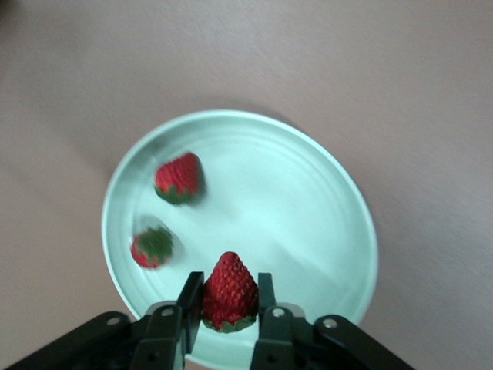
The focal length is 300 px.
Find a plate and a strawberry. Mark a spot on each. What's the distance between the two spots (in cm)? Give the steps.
Plate: at (280, 203), depth ≈ 21.9 cm
Strawberry: at (229, 308), depth ≈ 13.7 cm
Offset in the image plane ≈ 5.4 cm
Depth offset = 21.9 - 13.7 = 8.2 cm
Total distance = √(offset in the image plane² + depth offset²) = √(5.4² + 8.2²) = 9.8 cm
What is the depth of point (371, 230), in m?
0.187
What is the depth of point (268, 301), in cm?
13.0
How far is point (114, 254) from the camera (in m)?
0.234
